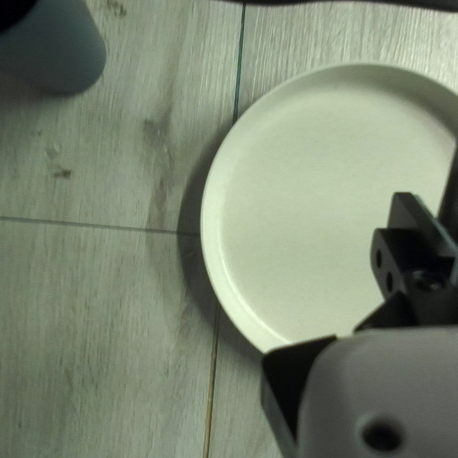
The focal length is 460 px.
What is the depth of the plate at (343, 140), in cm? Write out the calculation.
Actual size ≈ 23.4 cm
Edges: (238, 328), (395, 67)
Apparent size = √((395 - 238)² + (328 - 67)²) = 305 px
Depth = focal length × actual size / apparent size = 460 × 23.4 / 305 = 35.3 cm
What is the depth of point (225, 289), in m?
0.353
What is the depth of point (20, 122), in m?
0.358
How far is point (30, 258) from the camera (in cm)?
36.3
